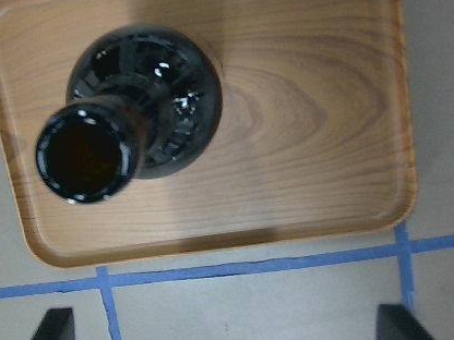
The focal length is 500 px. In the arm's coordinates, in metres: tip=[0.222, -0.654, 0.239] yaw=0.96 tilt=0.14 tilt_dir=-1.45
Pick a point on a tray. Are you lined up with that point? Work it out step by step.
Tray: at (307, 157)
Going straight down, the gripper lands at: (231, 152)
Gap right in the picture ≈ 0.057 m
Gap up in the picture ≈ -0.003 m
Picture right, in the arm's axes = (cos(yaw), sin(yaw)) = (cos(0.96), sin(0.96)) = (0.574, 0.819)
Picture up, in the arm's axes = (-sin(yaw), cos(yaw)) = (-0.819, 0.574)
Move = gap right * picture right + gap up * picture up = 0.057 * (0.574, 0.819) + (-0.003) * (-0.819, 0.574) = (0.035, 0.045) m
Target = tip + move = (0.222, -0.654) + (0.035, 0.045) = (0.257, -0.609) m
Distance to move = sqrt(0.035^2 + 0.045^2) = 0.057 m
Lined up (within 0.02 m)? 0.057 >= 0.02, so no
